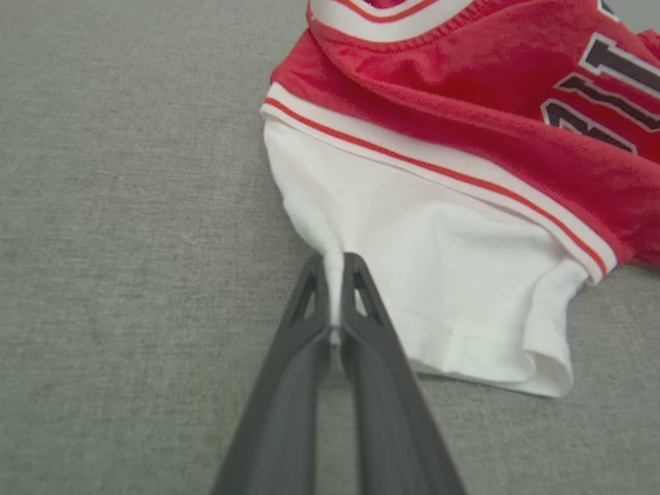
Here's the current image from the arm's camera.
[request] What's the camera's distance to the spot at pixel (35, 471) in centimetres? Answer in a sentence.
[reply] The image puts the spot at pixel (35, 471) at a depth of 9.9 cm.
[request] Point to a white sleeve. (Use 'null' if it's out of view.)
[reply] (443, 282)
[request] Now find how far the spot at pixel (560, 360) is from the spot at pixel (134, 300). Measure in centimetres. Answer in a sentence.
[reply] The actual distance between the spot at pixel (134, 300) and the spot at pixel (560, 360) is close to 13.9 cm.
